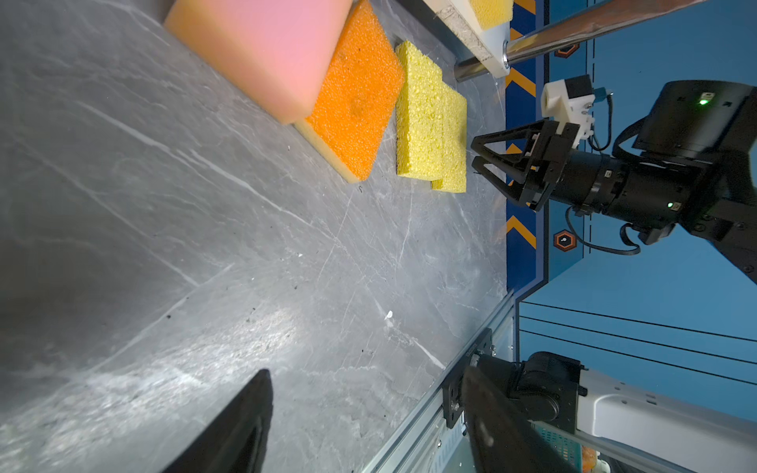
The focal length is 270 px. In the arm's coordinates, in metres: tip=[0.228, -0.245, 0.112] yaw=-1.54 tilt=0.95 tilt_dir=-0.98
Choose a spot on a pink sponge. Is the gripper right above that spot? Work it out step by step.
Pink sponge: pixel (266, 41)
Going straight down, the gripper lands at: (237, 322)
Offset right in the image ≈ 0.001 m
Offset up in the image ≈ 0.142 m
Image right, in the arm's axes = (cos(yaw), sin(yaw)) = (cos(-1.54), sin(-1.54)) = (0.031, -1.000)
Image up, in the arm's axes = (-sin(yaw), cos(yaw)) = (1.000, 0.031)
Move = offset right × image right + offset up × image up = 0.001 × (0.031, -1.000) + 0.142 × (1.000, 0.031) = (0.142, 0.003) m
New position = tip + move = (0.228, -0.245) + (0.142, 0.003) = (0.370, -0.242) m
Length of the move = √(0.142² + 0.003²) = 0.142 m
Lined up (within 0.02 m)? 0.142 ≥ 0.02, so no
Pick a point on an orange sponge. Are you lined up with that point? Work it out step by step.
Orange sponge: pixel (345, 125)
Going straight down, the gripper lands at: (237, 322)
Offset right in the image ≈ 0.067 m
Offset up in the image ≈ 0.122 m
Image right, in the arm's axes = (cos(yaw), sin(yaw)) = (cos(-1.54), sin(-1.54)) = (0.031, -1.000)
Image up, in the arm's axes = (-sin(yaw), cos(yaw)) = (1.000, 0.031)
Move = offset right × image right + offset up × image up = 0.067 × (0.031, -1.000) + 0.122 × (1.000, 0.031) = (0.124, -0.063) m
New position = tip + move = (0.228, -0.245) + (0.124, -0.063) = (0.352, -0.308) m
Length of the move = √(0.124² + (-0.063)²) = 0.139 m
Lined up (within 0.02 m)? 0.139 ≥ 0.02, so no
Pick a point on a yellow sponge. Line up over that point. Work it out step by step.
Yellow sponge: pixel (419, 110)
Going straight down, the gripper lands at: (237, 322)
Offset right in the image ≈ 0.177 m
Offset up in the image ≈ 0.167 m
Image right, in the arm's axes = (cos(yaw), sin(yaw)) = (cos(-1.54), sin(-1.54)) = (0.031, -1.000)
Image up, in the arm's axes = (-sin(yaw), cos(yaw)) = (1.000, 0.031)
Move = offset right × image right + offset up × image up = 0.177 × (0.031, -1.000) + 0.167 × (1.000, 0.031) = (0.172, -0.172) m
New position = tip + move = (0.228, -0.245) + (0.172, -0.172) = (0.400, -0.417) m
Length of the move = √(0.172² + (-0.172)²) = 0.243 m
Already lined up (within 0.02 m)? 0.243 ≥ 0.02, so no
